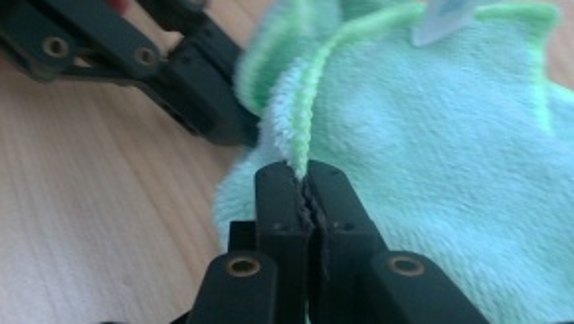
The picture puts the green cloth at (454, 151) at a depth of 137 millimetres.
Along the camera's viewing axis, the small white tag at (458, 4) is 140 millimetres out.
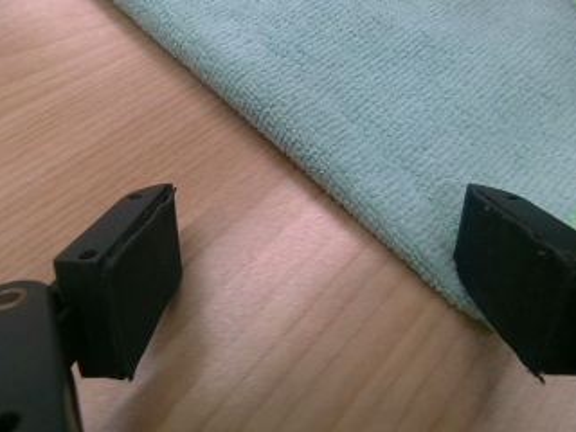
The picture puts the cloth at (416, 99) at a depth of 112 millimetres.
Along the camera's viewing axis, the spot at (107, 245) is 66 millimetres out.
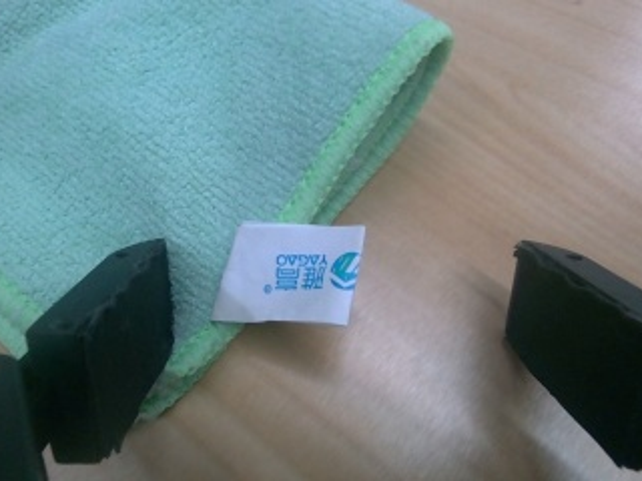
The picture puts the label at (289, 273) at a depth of 84 millimetres.
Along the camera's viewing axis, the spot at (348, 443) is 93 millimetres out.
